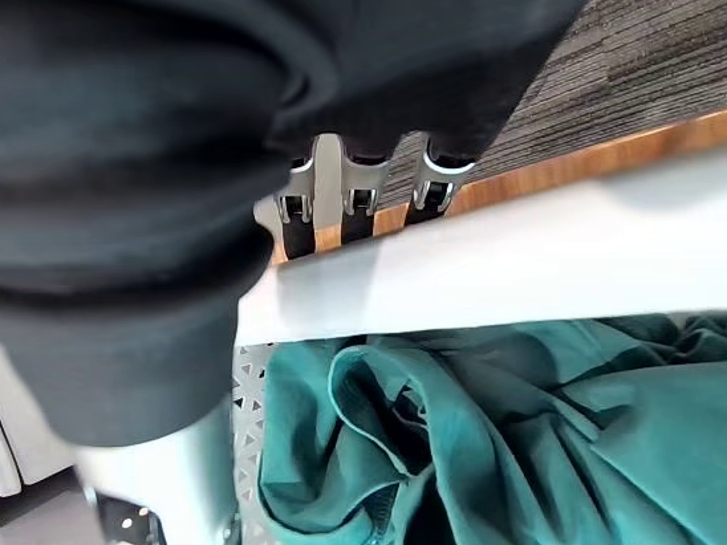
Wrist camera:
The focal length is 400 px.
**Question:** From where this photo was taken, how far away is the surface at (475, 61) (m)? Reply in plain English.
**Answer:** Measured from the camera, the surface at (475, 61) is 0.073 metres away.

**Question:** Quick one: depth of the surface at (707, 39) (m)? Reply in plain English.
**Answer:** From the lens, the surface at (707, 39) is about 0.646 metres away.

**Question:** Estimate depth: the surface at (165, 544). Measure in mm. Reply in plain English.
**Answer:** The surface at (165, 544) sits 63 millimetres from the camera.

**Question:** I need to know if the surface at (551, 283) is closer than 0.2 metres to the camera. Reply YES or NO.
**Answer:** YES.

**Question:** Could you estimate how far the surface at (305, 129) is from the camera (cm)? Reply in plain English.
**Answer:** Along the camera's viewing axis, the surface at (305, 129) is 7.3 centimetres out.

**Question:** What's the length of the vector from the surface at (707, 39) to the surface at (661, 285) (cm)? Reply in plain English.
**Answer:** Going straight from the surface at (707, 39) to the surface at (661, 285) covers 81.9 centimetres.

